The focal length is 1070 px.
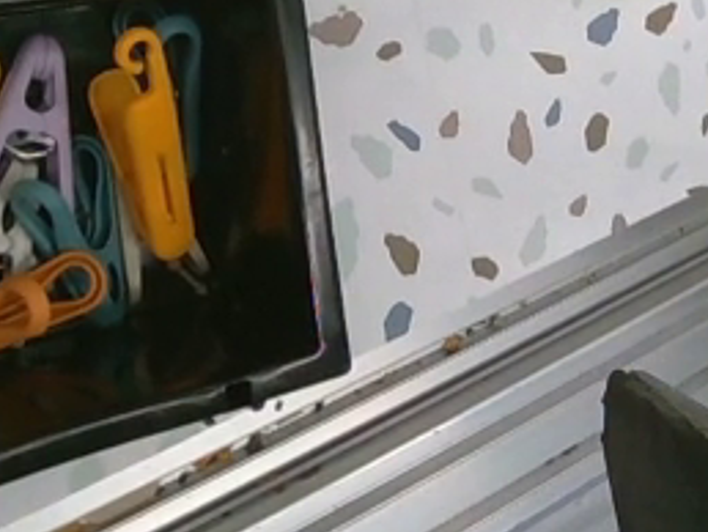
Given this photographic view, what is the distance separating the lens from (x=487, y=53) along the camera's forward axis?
0.40m

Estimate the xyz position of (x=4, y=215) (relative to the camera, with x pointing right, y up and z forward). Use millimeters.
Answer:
(-101, 15, 308)

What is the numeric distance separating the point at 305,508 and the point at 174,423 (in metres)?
0.13

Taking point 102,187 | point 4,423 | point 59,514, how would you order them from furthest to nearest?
point 59,514 → point 102,187 → point 4,423

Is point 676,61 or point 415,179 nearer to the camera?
point 415,179

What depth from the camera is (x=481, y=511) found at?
1.422 feet

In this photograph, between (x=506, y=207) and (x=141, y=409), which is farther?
(x=506, y=207)

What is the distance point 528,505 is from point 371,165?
0.532ft

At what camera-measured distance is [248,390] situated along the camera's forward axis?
11.14 inches

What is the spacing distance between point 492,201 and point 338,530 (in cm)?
13.7

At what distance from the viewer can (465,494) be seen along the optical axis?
1.405 feet

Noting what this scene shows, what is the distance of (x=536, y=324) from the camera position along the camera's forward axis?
1.429 ft

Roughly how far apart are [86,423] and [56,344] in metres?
0.06

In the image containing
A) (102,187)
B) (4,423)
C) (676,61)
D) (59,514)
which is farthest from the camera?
(676,61)

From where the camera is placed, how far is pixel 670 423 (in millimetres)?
124

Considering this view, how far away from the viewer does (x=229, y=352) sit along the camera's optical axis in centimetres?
29.9

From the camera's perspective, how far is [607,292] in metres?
0.45

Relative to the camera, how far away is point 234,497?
1.240 ft

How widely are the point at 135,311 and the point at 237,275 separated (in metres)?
0.03

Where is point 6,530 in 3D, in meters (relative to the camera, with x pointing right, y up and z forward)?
(-0.109, -0.083, 0.339)

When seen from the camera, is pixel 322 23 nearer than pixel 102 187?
No

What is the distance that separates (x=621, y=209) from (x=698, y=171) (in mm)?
46

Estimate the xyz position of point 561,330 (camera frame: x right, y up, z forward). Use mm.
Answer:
(85, -26, 443)
